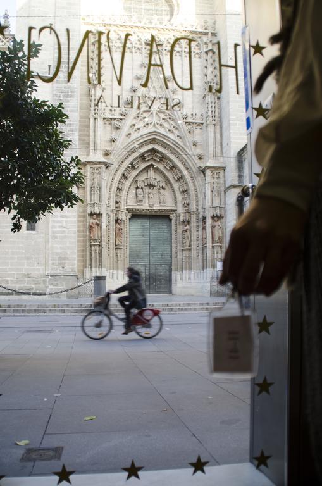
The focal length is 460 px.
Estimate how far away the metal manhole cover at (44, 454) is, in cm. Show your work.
Endpoints: (21, 455), (62, 453)
Real size: about 23.2 cm
Size in pixels = sqrt((62 - 21)^2 + (455 - 453)^2) = 41 px
Depth = focal length * real size / size in pixels = 460 * 23.2 / 41 = 260.3 cm
